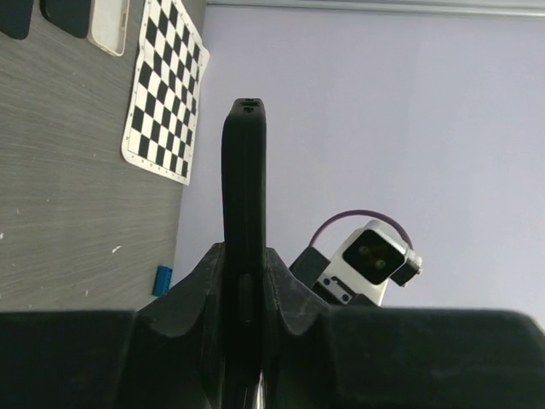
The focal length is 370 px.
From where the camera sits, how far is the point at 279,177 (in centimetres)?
87.9

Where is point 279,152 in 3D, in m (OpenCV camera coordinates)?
(0.015, -0.122, 0.878)

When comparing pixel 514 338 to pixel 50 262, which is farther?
pixel 50 262

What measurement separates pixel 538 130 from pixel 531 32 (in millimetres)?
211

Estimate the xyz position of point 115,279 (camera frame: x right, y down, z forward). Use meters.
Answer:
(-0.257, 0.123, 0.582)

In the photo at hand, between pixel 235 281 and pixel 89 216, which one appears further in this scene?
pixel 89 216

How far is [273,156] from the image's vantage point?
88.0cm

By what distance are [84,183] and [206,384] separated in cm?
46.6

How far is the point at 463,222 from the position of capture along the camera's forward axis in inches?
33.10

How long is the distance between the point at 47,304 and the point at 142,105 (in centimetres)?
34.1

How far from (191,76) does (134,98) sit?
0.275 m

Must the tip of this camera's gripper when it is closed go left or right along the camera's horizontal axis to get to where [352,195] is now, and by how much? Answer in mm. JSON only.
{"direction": "right", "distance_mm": 195}

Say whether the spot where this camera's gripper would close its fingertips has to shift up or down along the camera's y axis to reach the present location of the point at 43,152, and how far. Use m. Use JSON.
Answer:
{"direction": "up", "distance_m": 0.075}

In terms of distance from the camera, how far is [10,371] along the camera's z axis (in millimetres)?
29

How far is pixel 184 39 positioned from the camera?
74.3 cm

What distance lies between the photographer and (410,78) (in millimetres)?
848

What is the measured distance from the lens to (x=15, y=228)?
358 mm

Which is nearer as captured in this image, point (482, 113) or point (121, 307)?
point (121, 307)

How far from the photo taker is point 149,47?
0.597m

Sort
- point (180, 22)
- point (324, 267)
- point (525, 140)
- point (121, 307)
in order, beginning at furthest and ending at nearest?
point (525, 140) → point (180, 22) → point (121, 307) → point (324, 267)

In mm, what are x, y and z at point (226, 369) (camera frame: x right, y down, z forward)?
(-14, 51, 112)

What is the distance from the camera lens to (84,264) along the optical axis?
0.489 metres

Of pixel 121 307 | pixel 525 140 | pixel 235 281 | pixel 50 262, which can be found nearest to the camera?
pixel 235 281

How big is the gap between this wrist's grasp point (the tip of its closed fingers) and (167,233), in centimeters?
68.3

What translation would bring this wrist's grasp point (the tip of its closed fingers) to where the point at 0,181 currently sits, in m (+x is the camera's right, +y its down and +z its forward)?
(-0.248, -0.040, 0.184)

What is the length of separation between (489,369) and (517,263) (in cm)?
95.6

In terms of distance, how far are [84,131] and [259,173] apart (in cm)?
43.2
